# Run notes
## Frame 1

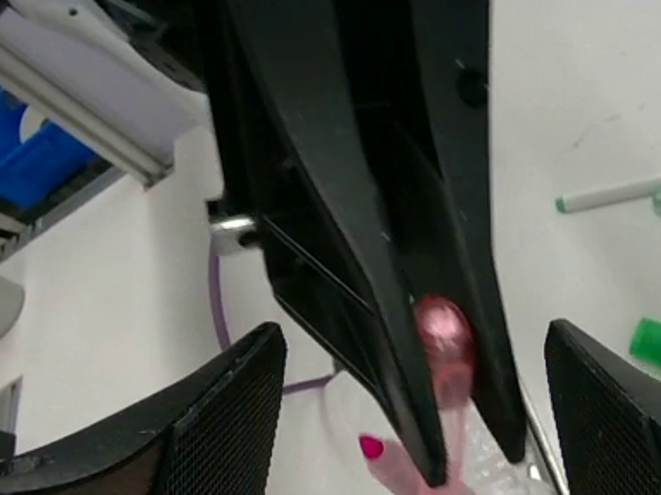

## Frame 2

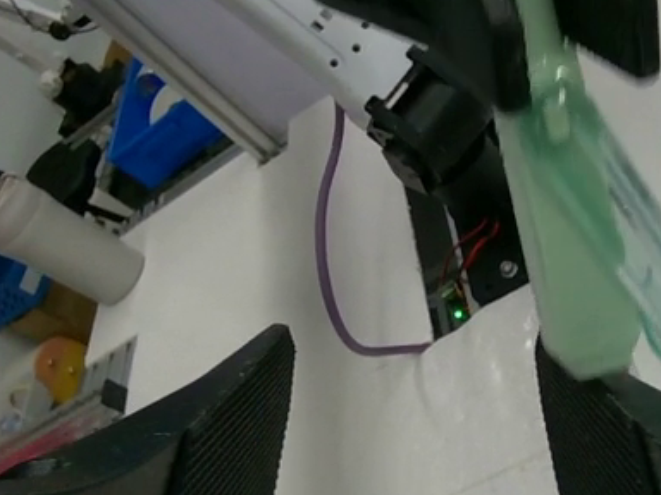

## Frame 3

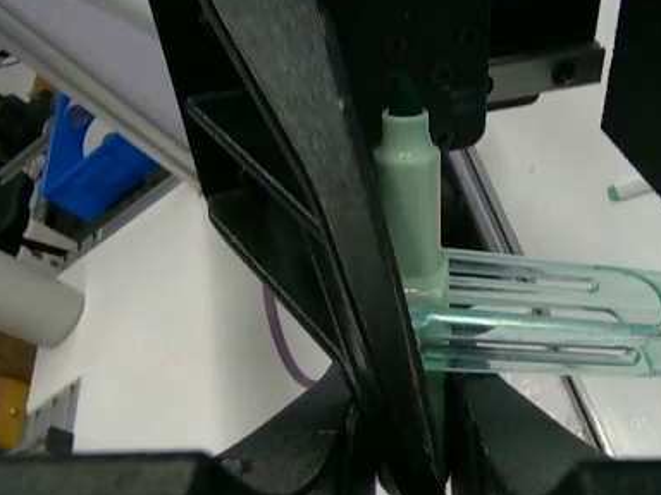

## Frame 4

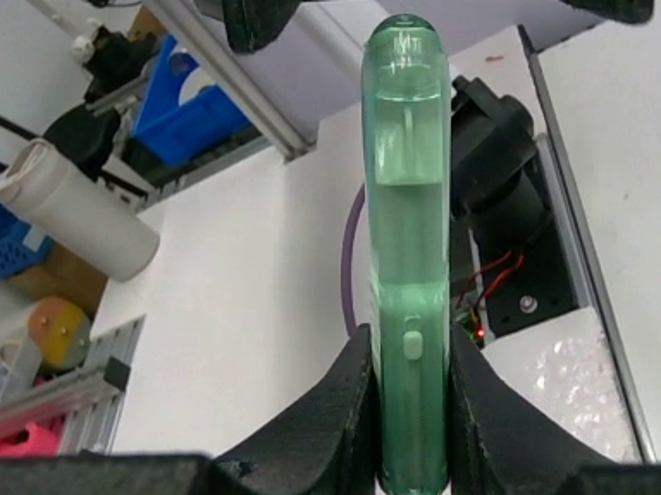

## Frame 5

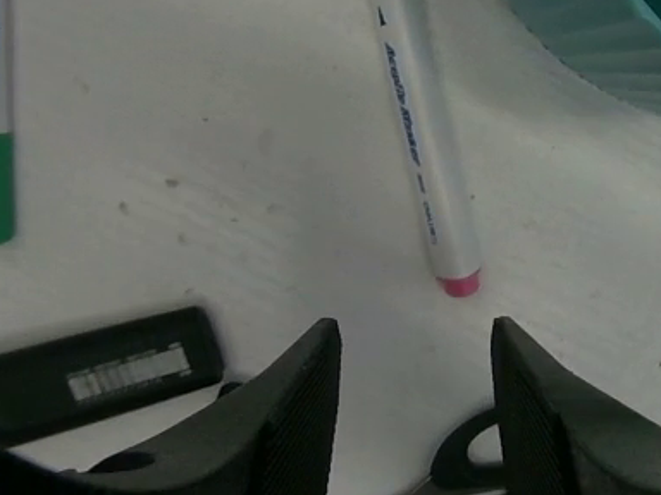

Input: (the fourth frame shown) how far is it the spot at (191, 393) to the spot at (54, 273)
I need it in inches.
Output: Measured in 3D, the distance from the spot at (191, 393) to the spot at (54, 273) is 75.7 inches.
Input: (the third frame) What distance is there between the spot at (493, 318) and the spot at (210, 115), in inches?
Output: distance from the spot at (493, 318) to the spot at (210, 115) is roughly 2.3 inches
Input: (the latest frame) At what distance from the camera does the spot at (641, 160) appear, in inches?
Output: The depth of the spot at (641, 160) is 7.2 inches.
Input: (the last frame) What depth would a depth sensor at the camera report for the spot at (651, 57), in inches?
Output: Seen from the camera, the spot at (651, 57) lies at a depth of 3.9 inches.
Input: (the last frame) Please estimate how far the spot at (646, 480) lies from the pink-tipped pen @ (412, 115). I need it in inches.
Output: The spot at (646, 480) and the pink-tipped pen @ (412, 115) are 5.3 inches apart.
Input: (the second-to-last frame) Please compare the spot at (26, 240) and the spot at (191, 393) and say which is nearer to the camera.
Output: Of the spot at (191, 393) and the spot at (26, 240), the one nearer the lens is the spot at (191, 393).
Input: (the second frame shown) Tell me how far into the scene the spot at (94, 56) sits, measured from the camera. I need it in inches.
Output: The camera is separated from the spot at (94, 56) by 60.4 inches.
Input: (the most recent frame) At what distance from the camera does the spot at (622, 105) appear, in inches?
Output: From where the picture was taken, the spot at (622, 105) is about 7.1 inches away.
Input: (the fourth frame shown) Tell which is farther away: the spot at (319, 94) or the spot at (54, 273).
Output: Looking at the spot at (319, 94) and the spot at (54, 273), the one further back is the spot at (54, 273).
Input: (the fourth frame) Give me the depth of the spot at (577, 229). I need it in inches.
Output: In camera coordinates, the spot at (577, 229) has a depth of 20.9 inches.
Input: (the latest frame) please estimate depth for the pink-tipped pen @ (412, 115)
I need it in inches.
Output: The range from the camera to the pink-tipped pen @ (412, 115) is 7.1 inches.
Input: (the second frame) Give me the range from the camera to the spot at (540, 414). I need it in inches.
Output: The spot at (540, 414) lies at roughly 16.8 inches from the camera.
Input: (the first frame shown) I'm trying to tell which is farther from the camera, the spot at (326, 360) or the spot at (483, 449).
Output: Between the spot at (483, 449) and the spot at (326, 360), the one that lies farther from the camera is the spot at (326, 360).
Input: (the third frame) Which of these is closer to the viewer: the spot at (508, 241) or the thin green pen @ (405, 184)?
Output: The spot at (508, 241) and the thin green pen @ (405, 184) differ in depth, and the closer of them is the thin green pen @ (405, 184).
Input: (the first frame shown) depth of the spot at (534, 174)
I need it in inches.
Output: The z-distance from the camera to the spot at (534, 174) is 20.5 inches.
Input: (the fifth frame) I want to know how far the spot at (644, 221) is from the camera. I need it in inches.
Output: The range from the camera to the spot at (644, 221) is 7.4 inches.
